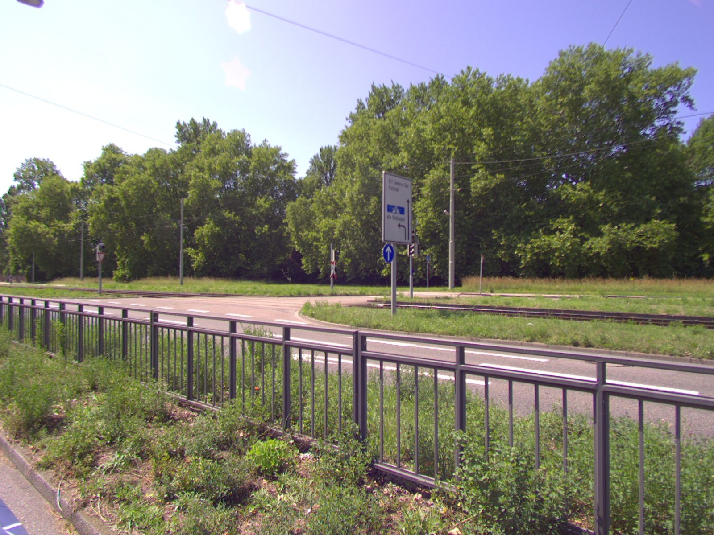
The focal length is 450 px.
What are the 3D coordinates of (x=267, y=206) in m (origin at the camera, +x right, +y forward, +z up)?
(-12.95, 63.04, 8.52)

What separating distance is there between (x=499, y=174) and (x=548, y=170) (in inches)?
218

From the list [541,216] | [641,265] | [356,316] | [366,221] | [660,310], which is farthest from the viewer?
[366,221]

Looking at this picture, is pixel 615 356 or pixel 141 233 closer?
pixel 615 356

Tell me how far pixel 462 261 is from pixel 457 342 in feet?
109

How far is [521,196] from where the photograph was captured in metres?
45.4

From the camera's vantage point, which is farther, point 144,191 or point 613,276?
point 144,191

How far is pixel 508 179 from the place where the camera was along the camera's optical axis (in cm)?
4475

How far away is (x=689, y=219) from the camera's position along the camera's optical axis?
41.2 metres

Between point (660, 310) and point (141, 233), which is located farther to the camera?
point (141, 233)

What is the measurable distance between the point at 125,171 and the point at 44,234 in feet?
70.8

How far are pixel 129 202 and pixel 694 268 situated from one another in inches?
2715

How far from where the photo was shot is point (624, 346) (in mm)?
9343

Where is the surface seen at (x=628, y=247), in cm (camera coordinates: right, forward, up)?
(2204, 3783, 159)

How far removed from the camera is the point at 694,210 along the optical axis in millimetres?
42899

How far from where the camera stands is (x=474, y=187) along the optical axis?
4129cm

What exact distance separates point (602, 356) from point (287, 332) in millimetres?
7512

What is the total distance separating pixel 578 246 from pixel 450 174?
13.5 meters

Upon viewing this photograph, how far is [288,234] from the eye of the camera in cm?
6188

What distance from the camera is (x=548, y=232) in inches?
1617

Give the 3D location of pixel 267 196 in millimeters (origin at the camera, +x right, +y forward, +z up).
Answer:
(-13978, 68396, 10700)

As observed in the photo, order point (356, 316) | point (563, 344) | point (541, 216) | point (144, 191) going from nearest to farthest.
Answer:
1. point (563, 344)
2. point (356, 316)
3. point (541, 216)
4. point (144, 191)

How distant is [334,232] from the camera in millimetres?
49708
